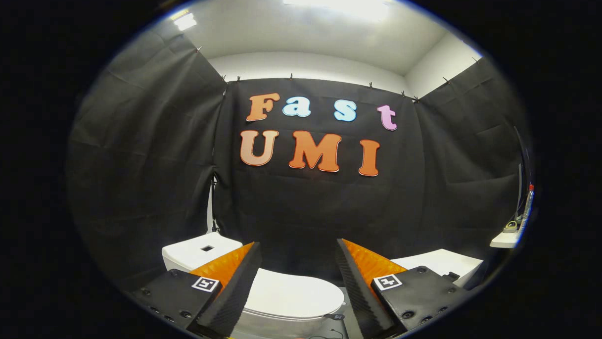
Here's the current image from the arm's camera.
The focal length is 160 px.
> Does point (233, 174) appear closer to the camera than point (291, 70) in this picture?
[a] Yes
[b] No
a
> Estimate the camera's range to point (303, 236).
[a] 3.9ft
[b] 6.6ft
a
> Camera-to-point (203, 155) range?
[a] 1.9ft
[b] 4.0ft
b
> distance from point (291, 70) to point (233, 174)?
[a] 4.8ft
[b] 7.4ft
a
> What distance separates point (276, 108) from the camera?
[a] 9.5ft
[b] 4.4ft
b
